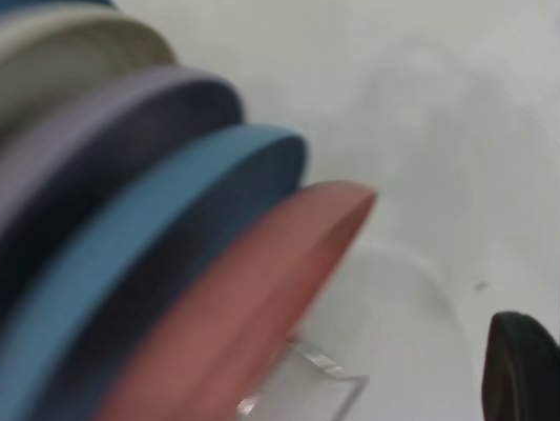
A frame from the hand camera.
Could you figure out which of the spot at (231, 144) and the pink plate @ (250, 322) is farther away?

the spot at (231, 144)

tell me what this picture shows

it's a blurry close-up of several colored plates standing in a row in what looks like a wire rack on a whitish surface.

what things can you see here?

a row of colored plates, a bit of a metal wire rack, a pale surface and a dark object at the right edge.

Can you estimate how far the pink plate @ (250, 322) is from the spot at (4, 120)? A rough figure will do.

13 cm

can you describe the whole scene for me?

several plates in pink, blue, purplish and beige tones stand on edge in a row on the left, with part of a metal wire holder showing below the pink one. the surface around them is pale and mostly empty, with some faint shadows or reflections. a dark rounded thing, probably part of the gripper, pokes in at the lower right.

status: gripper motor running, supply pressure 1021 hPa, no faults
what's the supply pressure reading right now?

1021 hPa

